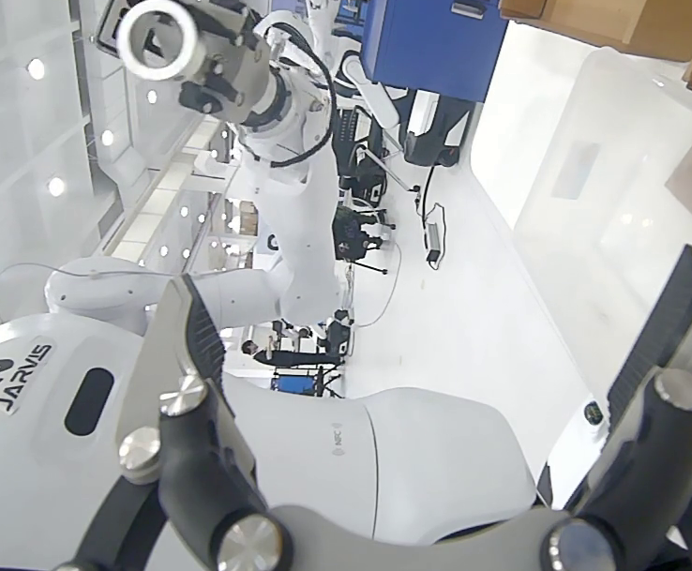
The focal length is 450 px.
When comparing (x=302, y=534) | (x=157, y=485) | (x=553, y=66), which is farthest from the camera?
(x=553, y=66)

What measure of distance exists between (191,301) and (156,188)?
7025 mm

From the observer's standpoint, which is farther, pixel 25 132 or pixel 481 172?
pixel 25 132

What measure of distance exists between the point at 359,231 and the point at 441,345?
1140 mm

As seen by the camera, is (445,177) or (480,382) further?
(445,177)

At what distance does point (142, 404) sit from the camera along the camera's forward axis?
0.308 ft

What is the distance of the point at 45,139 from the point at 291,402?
5.676 meters

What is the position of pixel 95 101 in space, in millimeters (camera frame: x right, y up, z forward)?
(-2986, 2212, 5532)

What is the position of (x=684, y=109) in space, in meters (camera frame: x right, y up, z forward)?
(0.289, 0.150, 0.335)

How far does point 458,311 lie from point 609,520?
2270 millimetres

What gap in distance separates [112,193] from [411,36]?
575.0 centimetres

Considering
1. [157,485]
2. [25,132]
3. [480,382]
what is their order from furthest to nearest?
[25,132] > [480,382] > [157,485]

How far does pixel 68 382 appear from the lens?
41.0 cm

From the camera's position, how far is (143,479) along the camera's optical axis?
86 millimetres

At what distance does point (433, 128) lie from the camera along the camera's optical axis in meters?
2.097

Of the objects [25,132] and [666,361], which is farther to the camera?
[25,132]

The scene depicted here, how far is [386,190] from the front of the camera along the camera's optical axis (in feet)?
11.757

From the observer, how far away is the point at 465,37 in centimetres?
130.9

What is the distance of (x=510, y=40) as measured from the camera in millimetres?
640

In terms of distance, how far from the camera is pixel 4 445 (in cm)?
35.4

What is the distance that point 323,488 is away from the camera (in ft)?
1.466

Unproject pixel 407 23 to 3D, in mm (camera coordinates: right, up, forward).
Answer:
(193, 802, 1297)

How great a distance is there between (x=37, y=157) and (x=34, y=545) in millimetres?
5658
